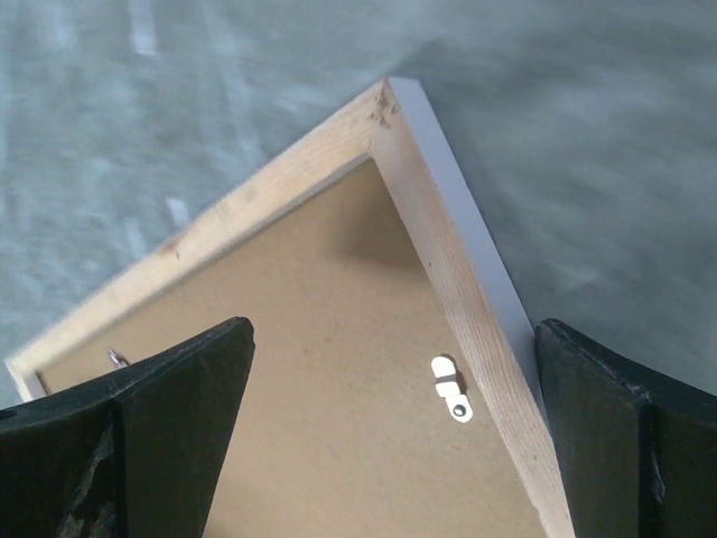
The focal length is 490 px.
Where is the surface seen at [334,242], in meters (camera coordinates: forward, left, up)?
(0.180, 0.008, 0.010)

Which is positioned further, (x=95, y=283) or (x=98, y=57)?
(x=95, y=283)

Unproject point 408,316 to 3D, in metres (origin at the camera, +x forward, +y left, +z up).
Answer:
(0.169, -0.018, -0.017)

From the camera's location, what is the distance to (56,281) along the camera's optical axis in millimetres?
320

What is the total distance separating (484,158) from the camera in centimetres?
14.6

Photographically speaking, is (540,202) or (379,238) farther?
(379,238)

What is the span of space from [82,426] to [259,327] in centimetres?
14.0

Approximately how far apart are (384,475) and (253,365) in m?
0.076

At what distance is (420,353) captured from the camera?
0.170m

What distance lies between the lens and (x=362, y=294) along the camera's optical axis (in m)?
0.178

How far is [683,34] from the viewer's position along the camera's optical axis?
109mm

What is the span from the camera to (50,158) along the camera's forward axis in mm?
288

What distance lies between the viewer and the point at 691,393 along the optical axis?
80 millimetres

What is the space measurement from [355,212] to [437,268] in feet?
0.122

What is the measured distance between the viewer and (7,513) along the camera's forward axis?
0.216 ft

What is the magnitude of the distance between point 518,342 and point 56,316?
30.7 cm

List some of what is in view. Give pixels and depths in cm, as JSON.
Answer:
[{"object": "white turn clip", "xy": [449, 390], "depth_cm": 16.6}]

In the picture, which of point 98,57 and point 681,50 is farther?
point 98,57
